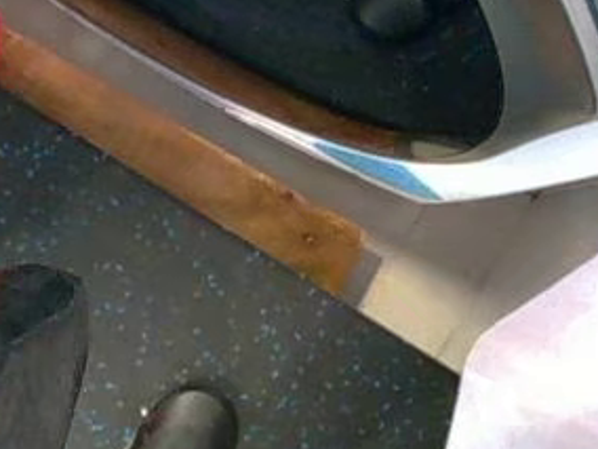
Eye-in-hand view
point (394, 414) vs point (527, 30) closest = point (527, 30)
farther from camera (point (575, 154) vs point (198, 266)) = point (198, 266)
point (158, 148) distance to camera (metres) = 0.718
